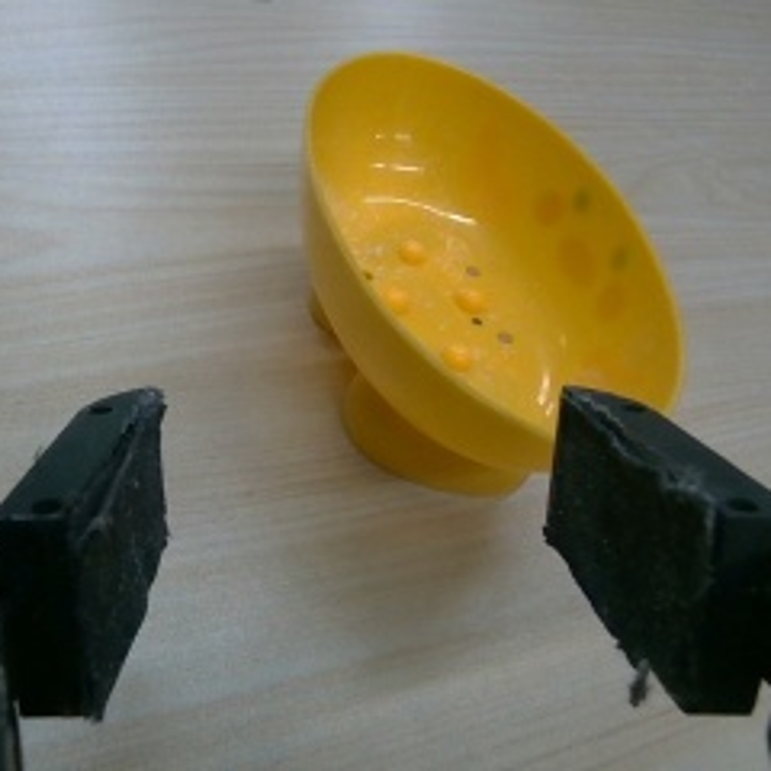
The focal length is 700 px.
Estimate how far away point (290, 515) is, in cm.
16.3
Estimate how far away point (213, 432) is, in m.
0.172
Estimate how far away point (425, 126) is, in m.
0.191
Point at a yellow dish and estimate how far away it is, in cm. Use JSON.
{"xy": [489, 255], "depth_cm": 19.1}
